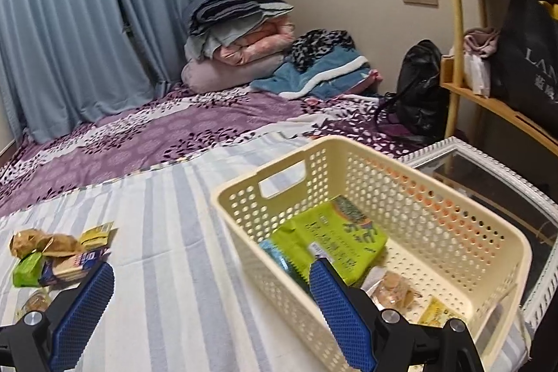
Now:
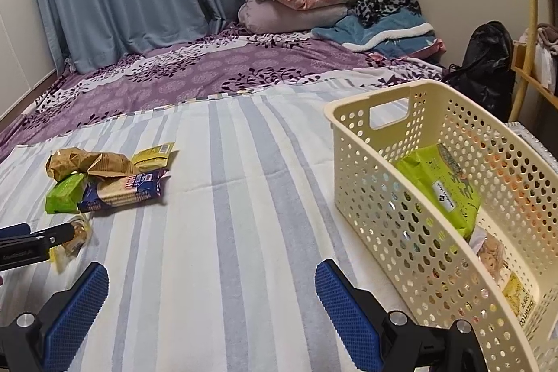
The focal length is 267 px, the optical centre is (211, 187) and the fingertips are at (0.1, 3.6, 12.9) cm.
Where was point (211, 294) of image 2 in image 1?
[141, 347]
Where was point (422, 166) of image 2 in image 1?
[298, 231]
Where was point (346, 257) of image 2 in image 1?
[249, 310]
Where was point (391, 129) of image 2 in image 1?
[289, 193]
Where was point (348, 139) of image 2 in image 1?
[227, 222]
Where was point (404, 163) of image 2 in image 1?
[280, 232]
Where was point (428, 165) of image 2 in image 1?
[309, 228]
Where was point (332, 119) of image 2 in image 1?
[213, 205]
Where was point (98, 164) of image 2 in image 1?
[50, 246]
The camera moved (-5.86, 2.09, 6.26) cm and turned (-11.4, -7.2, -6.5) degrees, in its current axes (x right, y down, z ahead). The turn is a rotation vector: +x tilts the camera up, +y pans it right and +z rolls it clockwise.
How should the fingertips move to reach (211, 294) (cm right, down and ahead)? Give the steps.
In image 1: (141, 347)
Lens distortion: too large to triangulate
Estimated depth: about 21.8 cm
Right of the camera: about -0.1 cm
Down from the camera: about 9.2 cm
From the fingertips = (right, down, depth) - fingertips = (-0.1, 9.2, 21.8) - (0.1, 3.6, 12.9) = (-0.2, 5.6, 8.9) cm
Between the fingers? no
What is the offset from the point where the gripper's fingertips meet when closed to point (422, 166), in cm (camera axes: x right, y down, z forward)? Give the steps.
In image 1: (298, 231)
Lens distortion: too large to triangulate
Estimated depth: about 15.6 cm
Right of the camera: about 16.1 cm
Down from the camera: about -1.7 cm
From the fingertips = (right, down, depth) - fingertips = (16.1, -1.7, 15.6) - (0.1, 3.6, 12.9) = (16.0, -5.3, 2.7) cm
Between the fingers? no
